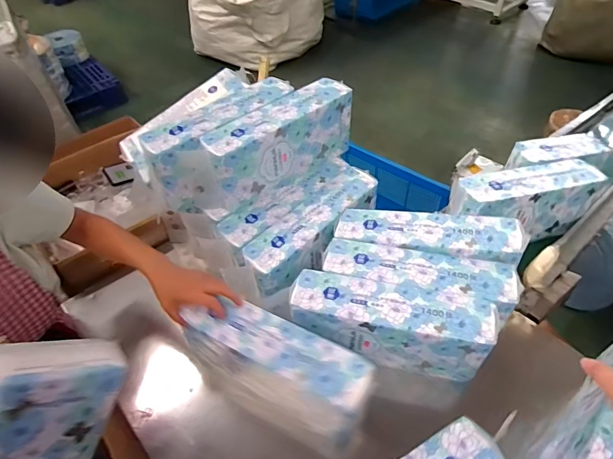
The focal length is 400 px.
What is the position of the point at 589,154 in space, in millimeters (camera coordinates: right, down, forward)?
(681, -180, 968)

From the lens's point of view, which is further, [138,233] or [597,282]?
[597,282]

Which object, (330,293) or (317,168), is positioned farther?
(317,168)

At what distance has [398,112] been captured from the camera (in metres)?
2.502

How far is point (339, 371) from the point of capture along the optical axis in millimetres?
632

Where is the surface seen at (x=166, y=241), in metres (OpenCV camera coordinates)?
(-0.358, 0.030, 1.025)

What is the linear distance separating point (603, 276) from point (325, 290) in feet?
4.431

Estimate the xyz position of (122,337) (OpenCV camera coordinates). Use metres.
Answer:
(-0.415, 0.242, 0.903)

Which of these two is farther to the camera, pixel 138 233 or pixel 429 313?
pixel 138 233

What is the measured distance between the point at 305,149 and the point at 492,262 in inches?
17.72

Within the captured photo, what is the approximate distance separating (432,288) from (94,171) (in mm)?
984

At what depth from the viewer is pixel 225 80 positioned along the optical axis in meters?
1.067

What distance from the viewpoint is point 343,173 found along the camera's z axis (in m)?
0.956

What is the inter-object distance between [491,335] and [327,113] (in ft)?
1.806

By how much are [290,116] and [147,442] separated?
2.278ft

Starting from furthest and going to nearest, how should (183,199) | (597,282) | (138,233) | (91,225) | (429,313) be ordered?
(597,282), (138,233), (183,199), (91,225), (429,313)

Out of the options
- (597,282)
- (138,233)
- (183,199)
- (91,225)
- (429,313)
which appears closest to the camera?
(429,313)

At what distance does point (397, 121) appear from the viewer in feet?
8.266

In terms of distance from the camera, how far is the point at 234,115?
2.785ft

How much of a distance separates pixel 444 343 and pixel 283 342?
0.887 ft

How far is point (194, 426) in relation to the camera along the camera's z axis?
853 millimetres

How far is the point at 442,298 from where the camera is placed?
2.341 ft

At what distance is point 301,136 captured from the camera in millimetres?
868
